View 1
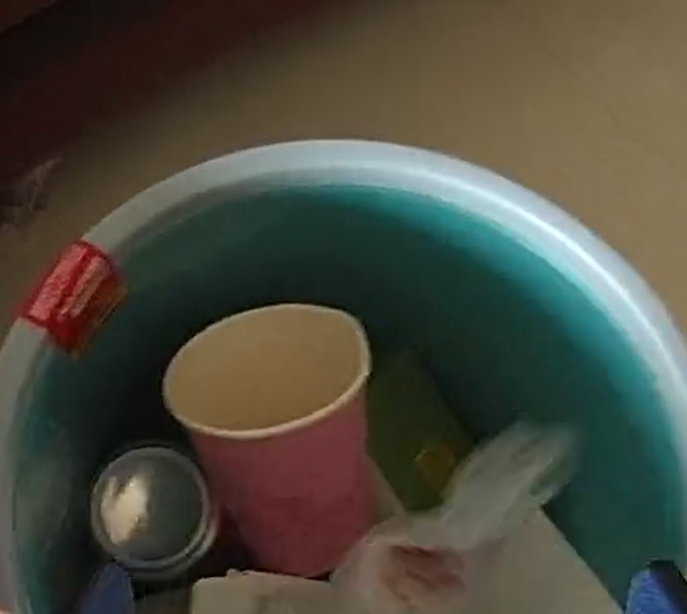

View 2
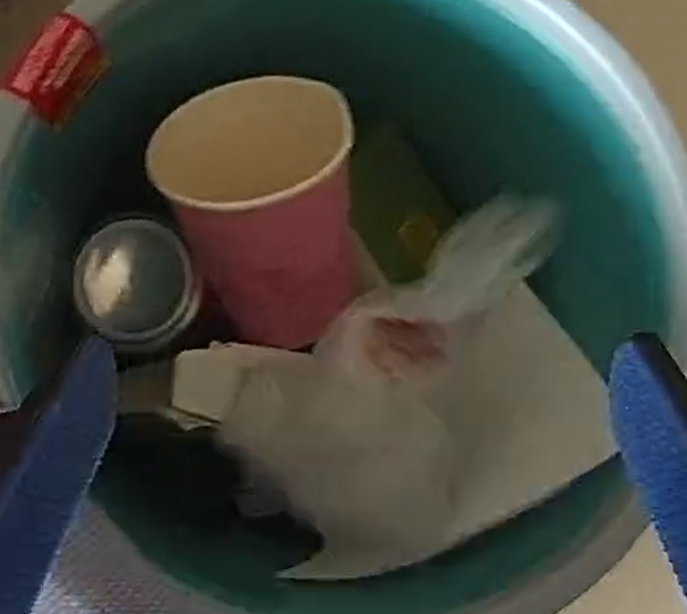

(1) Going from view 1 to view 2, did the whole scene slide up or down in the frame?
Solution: Up.
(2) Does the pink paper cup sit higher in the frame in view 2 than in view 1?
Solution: Yes.
